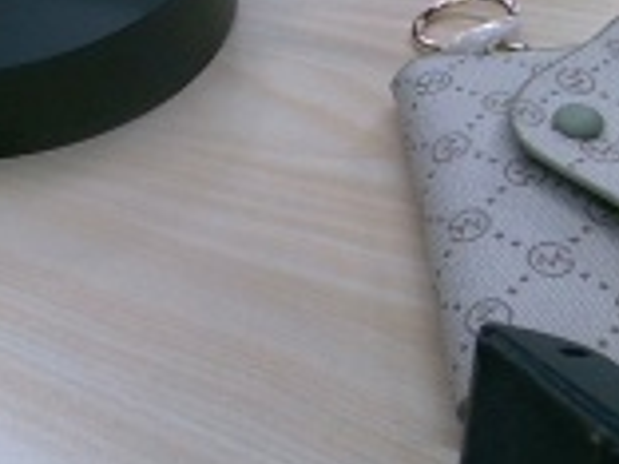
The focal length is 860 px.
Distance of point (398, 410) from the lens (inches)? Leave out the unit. 7.3
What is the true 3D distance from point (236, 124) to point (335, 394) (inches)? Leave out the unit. 3.6
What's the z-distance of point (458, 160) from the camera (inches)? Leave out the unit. 8.2
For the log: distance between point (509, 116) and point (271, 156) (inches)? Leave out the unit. 2.4
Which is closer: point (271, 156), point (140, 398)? point (140, 398)
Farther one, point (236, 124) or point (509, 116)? point (236, 124)
